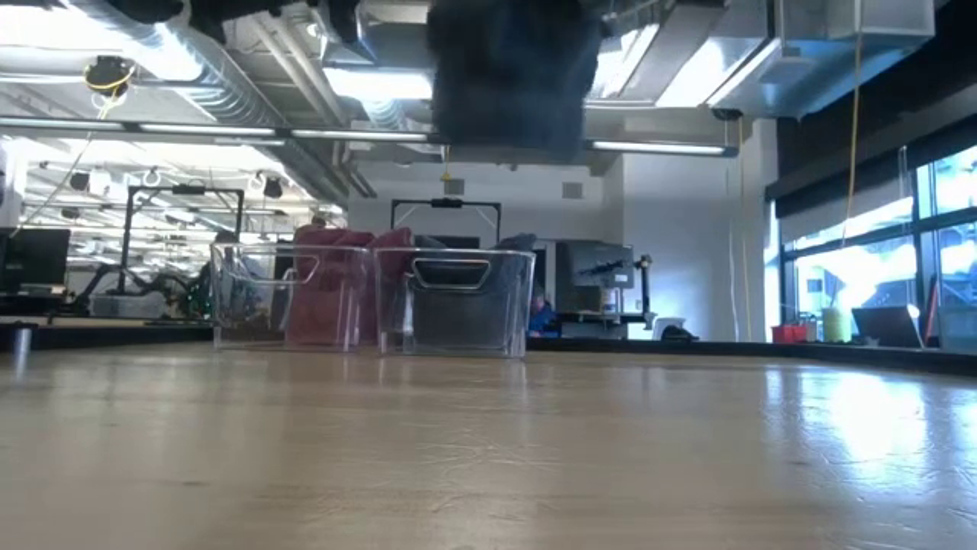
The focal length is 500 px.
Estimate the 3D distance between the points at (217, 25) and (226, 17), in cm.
1.3
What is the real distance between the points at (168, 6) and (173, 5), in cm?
0.6
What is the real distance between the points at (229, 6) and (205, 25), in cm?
3.0
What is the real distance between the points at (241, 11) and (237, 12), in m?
0.005
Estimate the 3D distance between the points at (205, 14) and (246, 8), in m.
0.040
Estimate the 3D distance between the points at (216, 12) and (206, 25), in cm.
1.8
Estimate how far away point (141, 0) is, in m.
0.458
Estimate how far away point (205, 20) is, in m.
0.496
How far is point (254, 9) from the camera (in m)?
0.512
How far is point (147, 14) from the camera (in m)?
0.479
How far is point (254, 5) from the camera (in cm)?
50.4
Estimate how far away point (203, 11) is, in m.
0.496
